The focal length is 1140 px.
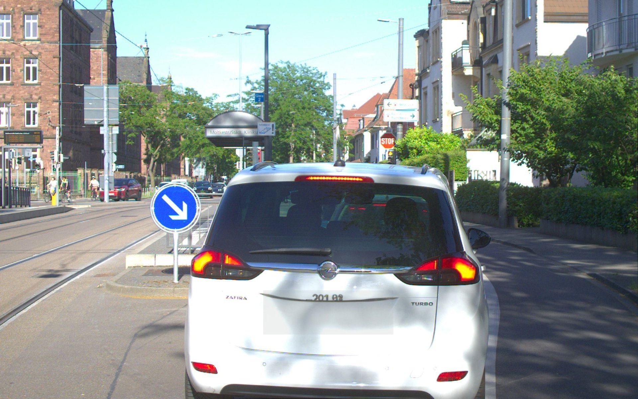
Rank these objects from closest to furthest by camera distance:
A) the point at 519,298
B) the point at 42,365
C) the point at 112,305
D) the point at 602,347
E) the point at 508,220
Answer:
1. the point at 42,365
2. the point at 602,347
3. the point at 112,305
4. the point at 519,298
5. the point at 508,220

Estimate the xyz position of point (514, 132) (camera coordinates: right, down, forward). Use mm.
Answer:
(5985, -1896, 34539)

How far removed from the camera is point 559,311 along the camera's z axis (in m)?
13.9

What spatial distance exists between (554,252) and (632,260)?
2.90 m

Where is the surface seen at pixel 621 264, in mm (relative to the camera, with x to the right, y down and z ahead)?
(5628, 1267, 21011)

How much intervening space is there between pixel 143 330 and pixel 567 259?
42.7ft

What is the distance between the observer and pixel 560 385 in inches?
351

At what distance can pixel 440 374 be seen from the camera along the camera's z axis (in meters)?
6.18

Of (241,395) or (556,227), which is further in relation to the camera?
(556,227)

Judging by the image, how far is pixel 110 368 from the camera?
9253 millimetres

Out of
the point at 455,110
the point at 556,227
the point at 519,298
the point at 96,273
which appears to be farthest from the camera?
the point at 455,110

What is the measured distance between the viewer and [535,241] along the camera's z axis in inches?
1086

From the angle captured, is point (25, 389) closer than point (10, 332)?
Yes

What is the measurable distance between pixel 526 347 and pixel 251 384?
208 inches

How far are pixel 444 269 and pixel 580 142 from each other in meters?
25.3

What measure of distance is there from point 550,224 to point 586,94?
3.63 metres

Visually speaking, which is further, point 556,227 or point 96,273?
point 556,227

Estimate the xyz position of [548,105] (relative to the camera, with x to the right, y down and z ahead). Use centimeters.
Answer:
(612, -236, 3002)

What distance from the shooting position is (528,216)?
3416cm

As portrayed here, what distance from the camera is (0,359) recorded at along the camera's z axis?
31.9 ft

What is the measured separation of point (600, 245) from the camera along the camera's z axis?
1001 inches

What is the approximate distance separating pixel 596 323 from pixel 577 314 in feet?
2.92

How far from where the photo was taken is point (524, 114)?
3481cm
